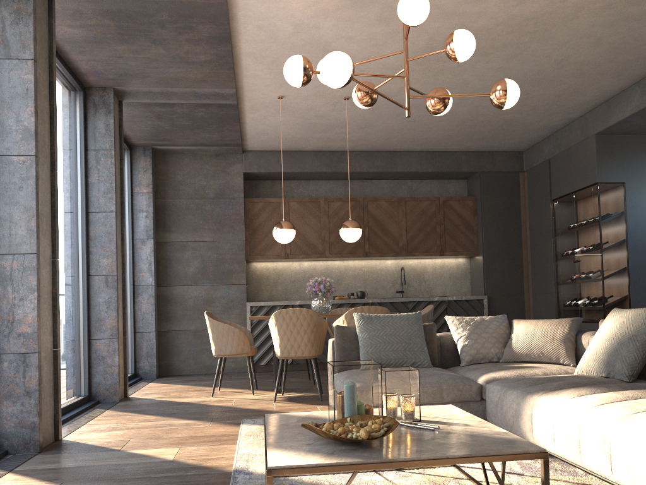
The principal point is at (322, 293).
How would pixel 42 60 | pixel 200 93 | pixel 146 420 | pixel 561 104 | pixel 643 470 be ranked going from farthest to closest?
pixel 561 104
pixel 200 93
pixel 146 420
pixel 42 60
pixel 643 470

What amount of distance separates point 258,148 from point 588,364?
5.56 meters

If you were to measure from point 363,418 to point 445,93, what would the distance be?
2612 mm

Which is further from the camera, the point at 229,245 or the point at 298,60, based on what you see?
the point at 229,245

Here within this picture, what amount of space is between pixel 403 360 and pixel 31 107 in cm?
290

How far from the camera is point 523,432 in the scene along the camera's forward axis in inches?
116

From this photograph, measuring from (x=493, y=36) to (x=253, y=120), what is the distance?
9.57ft

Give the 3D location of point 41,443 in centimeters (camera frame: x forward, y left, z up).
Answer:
(339, 171, -91)

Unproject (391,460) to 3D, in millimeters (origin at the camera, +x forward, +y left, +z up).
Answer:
(1787, -220, -533)

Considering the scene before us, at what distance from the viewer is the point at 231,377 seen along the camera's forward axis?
7.00 meters

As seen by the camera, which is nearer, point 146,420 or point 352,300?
point 146,420

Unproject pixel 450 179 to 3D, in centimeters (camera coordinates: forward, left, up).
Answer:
(854, -196, 174)

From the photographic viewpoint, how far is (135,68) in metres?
4.95

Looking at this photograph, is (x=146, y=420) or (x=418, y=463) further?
(x=146, y=420)

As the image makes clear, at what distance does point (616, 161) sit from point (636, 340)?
429 cm

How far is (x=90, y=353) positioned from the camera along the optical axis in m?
5.23

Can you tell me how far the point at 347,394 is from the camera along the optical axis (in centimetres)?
224

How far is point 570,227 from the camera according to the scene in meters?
7.04

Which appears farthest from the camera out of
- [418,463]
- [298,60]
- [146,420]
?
[146,420]

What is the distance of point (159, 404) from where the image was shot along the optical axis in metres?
5.07

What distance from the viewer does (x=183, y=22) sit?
4.20 metres

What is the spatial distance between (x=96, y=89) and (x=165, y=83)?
67 cm

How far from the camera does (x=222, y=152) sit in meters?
7.61
